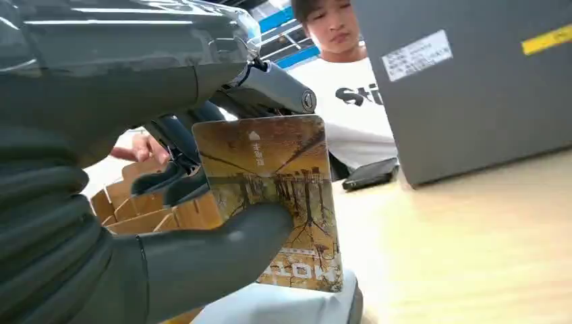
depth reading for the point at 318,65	821 mm.
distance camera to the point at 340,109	769 mm.
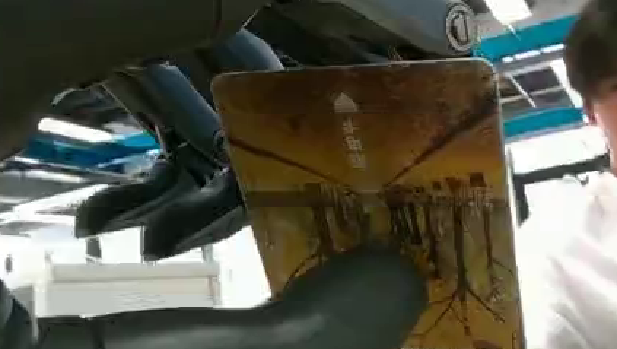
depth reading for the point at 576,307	689 mm.
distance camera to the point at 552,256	727 mm.
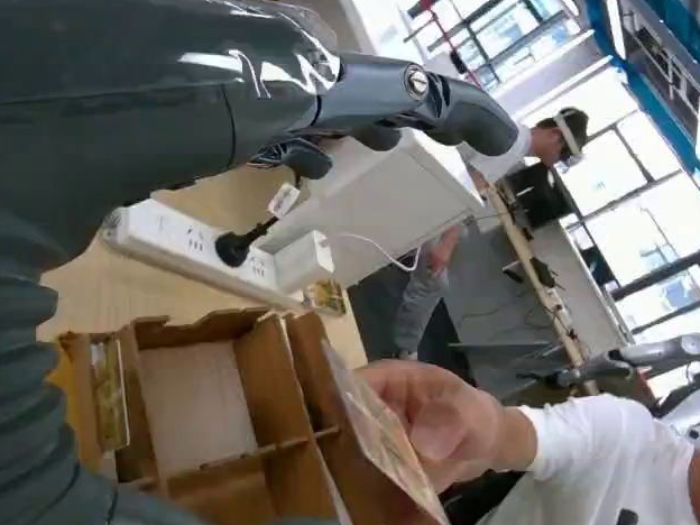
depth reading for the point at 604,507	682 mm.
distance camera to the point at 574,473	709 mm.
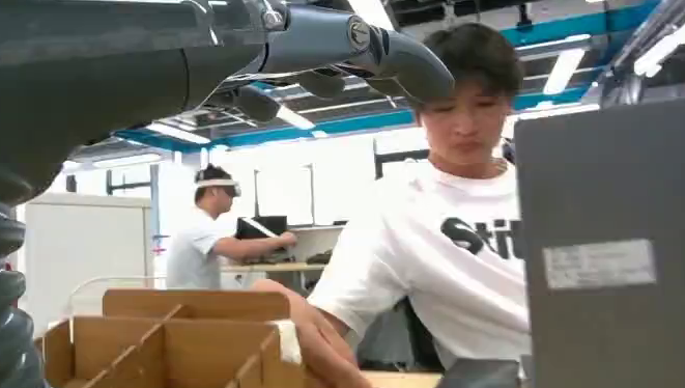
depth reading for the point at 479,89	753 mm.
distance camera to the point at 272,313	351 mm.
